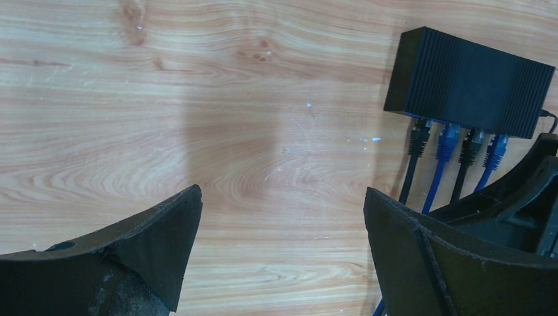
In this photo, does the black switch near (470,81) lie less than 10 centimetres from the point the shot was taken from?

no

The surface at (126,228) is how far from the camera? A rough figure will do.

about 9 centimetres

Tell me the distance from the viewpoint to the surface at (393,34). A rough figure will do.

about 24 centimetres

